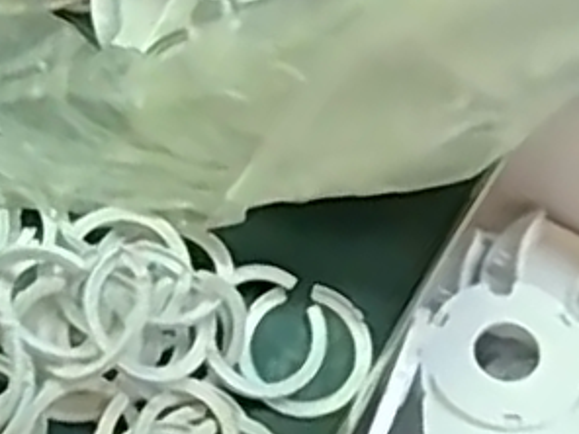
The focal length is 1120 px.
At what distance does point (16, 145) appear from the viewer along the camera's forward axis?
433mm

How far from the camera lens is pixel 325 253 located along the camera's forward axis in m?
0.443

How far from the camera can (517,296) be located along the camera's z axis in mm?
404

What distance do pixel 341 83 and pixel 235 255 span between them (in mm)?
87

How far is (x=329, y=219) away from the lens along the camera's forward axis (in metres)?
0.444

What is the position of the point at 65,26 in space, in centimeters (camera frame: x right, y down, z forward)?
(-9.0, -7.7, 45.0)

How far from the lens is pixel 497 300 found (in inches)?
15.86

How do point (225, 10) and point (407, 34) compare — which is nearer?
point (407, 34)

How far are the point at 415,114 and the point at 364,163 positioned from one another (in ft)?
0.075

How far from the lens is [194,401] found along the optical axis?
408 mm

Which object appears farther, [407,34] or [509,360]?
[509,360]

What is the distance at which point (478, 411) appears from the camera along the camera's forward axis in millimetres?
382

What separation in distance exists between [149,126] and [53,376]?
0.337ft

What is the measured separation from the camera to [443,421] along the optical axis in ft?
1.250

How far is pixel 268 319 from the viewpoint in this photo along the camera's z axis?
0.434 metres

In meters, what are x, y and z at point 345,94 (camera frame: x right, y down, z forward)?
(0.018, -0.040, 0.373)

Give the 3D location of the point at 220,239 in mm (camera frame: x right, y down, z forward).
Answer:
(-26, 8, 421)

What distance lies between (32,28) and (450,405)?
0.729ft

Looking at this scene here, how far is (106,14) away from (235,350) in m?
0.142
